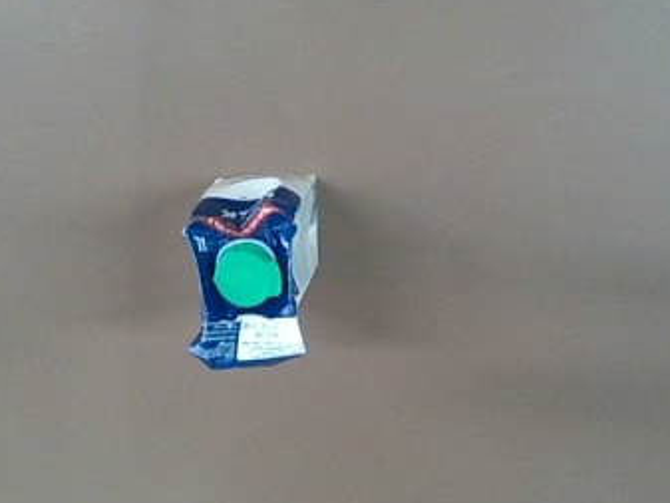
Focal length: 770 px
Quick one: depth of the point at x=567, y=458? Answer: Depth: 621 millimeters.
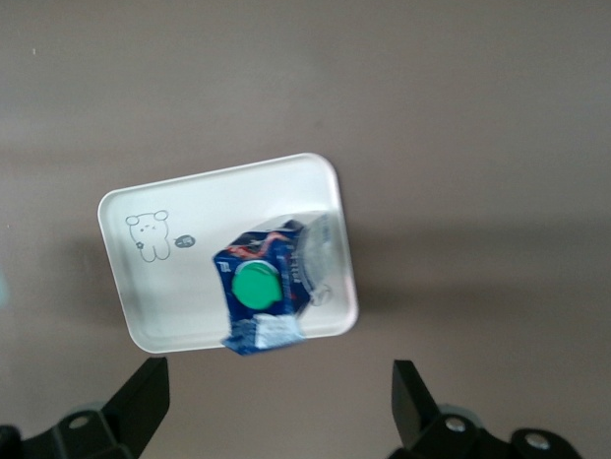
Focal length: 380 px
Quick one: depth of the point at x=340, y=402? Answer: Depth: 491 millimeters.
